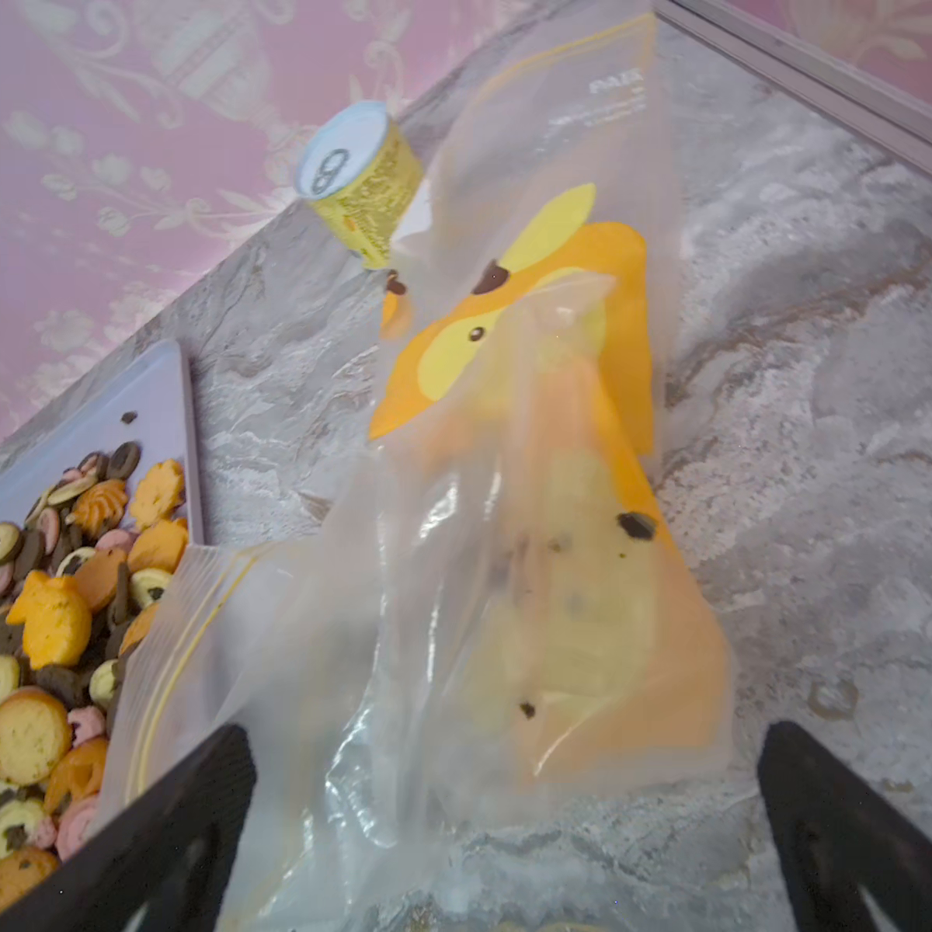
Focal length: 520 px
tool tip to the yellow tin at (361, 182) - 309 millimeters
